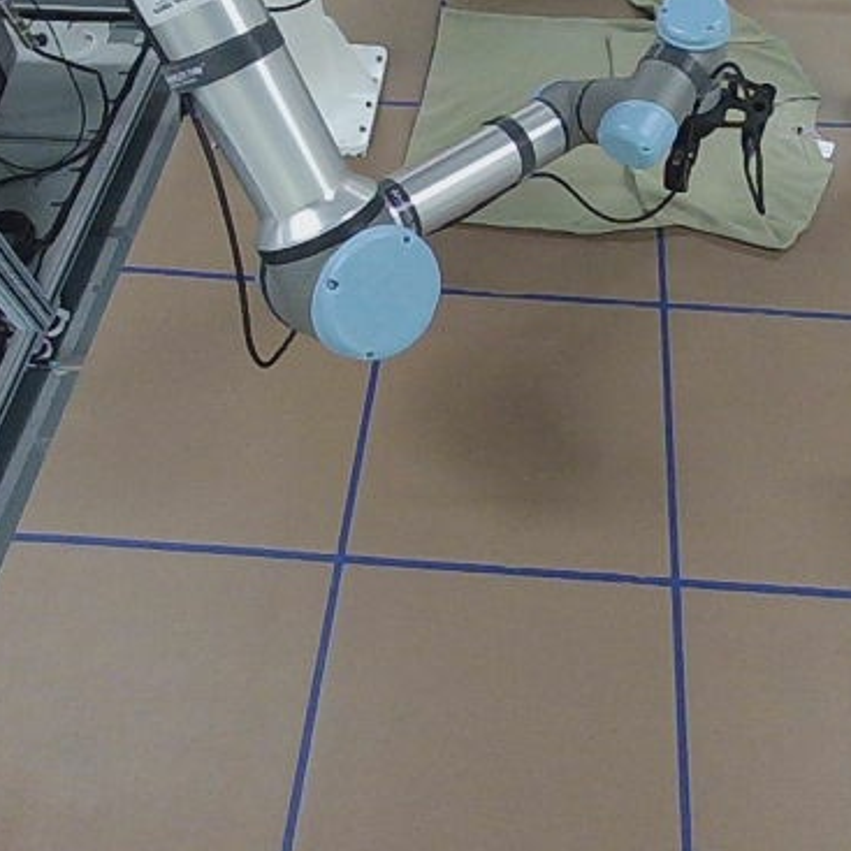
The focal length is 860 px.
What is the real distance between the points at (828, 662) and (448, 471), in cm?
48.9
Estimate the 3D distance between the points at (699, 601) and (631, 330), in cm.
38.3
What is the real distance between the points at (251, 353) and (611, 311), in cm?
50.7
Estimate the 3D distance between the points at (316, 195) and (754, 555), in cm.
68.1
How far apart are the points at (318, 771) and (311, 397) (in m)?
0.451
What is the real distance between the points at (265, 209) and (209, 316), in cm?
58.5
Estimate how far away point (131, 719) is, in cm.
91.7
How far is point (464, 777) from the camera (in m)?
0.887
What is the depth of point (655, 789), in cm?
88.0
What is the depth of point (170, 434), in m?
1.113
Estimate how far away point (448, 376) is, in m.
1.163
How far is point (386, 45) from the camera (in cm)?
155.6
